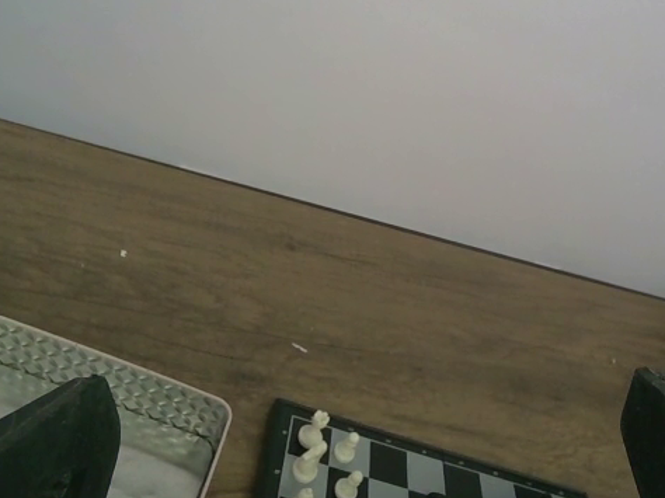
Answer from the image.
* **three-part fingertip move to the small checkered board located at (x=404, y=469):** right: 1.1 inches, down: 11.2 inches and forward: 8.7 inches
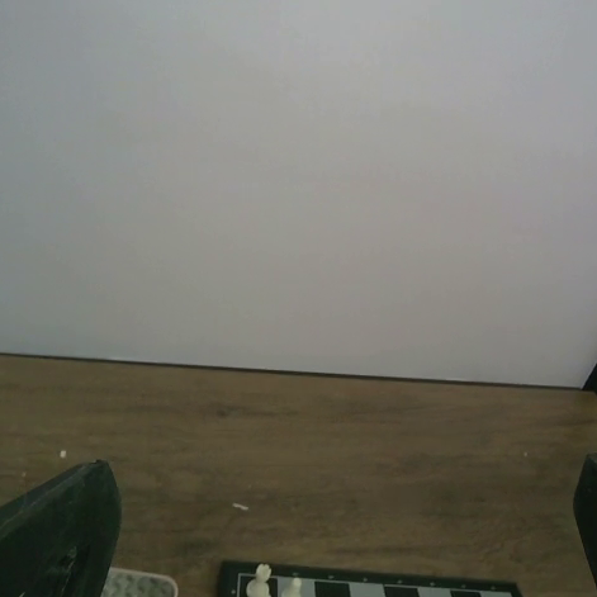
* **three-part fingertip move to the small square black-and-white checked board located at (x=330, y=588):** left: 0.5 inches, down: 12.6 inches and forward: 8.2 inches
